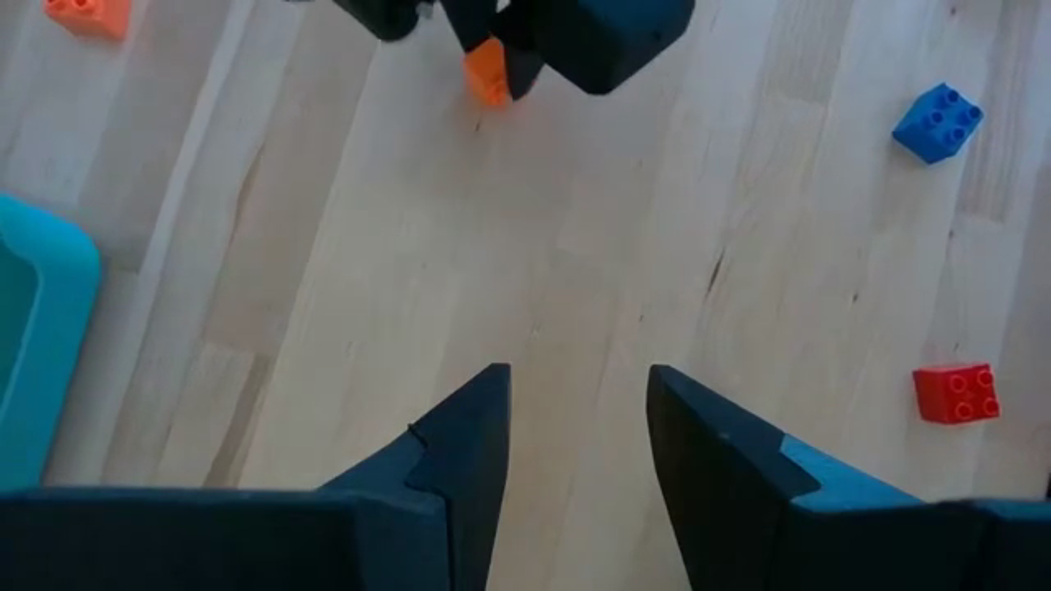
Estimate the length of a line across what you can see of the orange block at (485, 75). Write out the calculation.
True size ≈ 3.5 cm
Opposite edges: (483, 44), (488, 106)
Apparent size = √((488 − 483)² + (106 − 44)²) = 62 px
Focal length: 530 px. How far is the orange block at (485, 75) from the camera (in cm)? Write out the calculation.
Distance = focal length × true size ÷ apparent size = 530 × 3.5 ÷ 62 = 29.9 cm
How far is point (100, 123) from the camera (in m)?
0.320
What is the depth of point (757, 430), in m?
0.076
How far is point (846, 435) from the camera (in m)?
0.325
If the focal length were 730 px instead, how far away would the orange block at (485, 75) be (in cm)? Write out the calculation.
Distance = focal length × true size ÷ apparent size = 730 × 3.5 ÷ 62 = 41.2 cm
